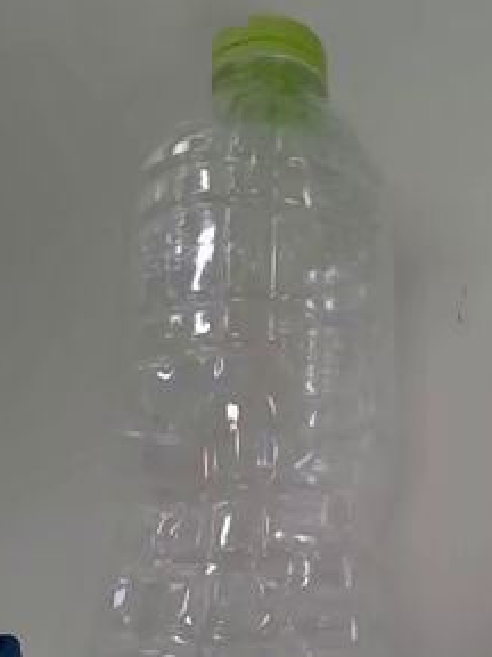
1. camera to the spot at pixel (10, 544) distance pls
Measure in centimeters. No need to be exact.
22 cm.
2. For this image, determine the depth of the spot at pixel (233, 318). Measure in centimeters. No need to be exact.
19 cm.
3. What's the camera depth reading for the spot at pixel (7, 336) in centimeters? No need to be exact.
24 cm.
